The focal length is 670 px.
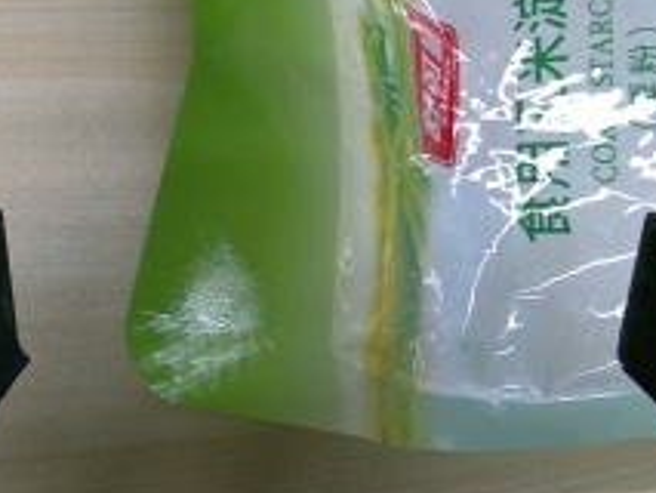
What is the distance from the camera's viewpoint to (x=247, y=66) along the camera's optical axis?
116mm

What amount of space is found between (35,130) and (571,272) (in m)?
0.121

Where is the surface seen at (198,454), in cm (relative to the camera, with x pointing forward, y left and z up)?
(13.5, 2.7, -4.2)

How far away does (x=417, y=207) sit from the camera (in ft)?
0.454

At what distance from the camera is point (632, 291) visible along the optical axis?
9.9 cm

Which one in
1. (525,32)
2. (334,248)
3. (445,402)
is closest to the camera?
(334,248)

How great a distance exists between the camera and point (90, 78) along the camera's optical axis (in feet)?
0.504

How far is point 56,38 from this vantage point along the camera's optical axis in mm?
154

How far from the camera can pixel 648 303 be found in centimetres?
9.6

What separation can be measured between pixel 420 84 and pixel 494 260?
0.133 ft

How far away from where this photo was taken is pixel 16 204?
140 millimetres

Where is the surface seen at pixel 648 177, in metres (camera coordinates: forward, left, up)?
(0.148, -0.068, 0.015)

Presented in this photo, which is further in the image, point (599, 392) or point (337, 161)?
point (599, 392)

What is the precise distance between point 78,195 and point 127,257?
0.059ft

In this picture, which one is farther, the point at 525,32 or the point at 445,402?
the point at 525,32

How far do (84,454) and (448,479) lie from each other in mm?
77

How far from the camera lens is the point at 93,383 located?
134 millimetres

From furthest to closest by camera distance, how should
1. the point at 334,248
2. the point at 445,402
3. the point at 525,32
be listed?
the point at 525,32
the point at 445,402
the point at 334,248

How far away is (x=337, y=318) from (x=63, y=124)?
0.084 meters

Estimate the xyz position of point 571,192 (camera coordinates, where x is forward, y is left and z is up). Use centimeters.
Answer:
(14.8, -5.2, 1.2)

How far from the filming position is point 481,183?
0.148 meters

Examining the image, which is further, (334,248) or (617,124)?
(617,124)

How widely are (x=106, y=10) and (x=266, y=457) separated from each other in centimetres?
11.2
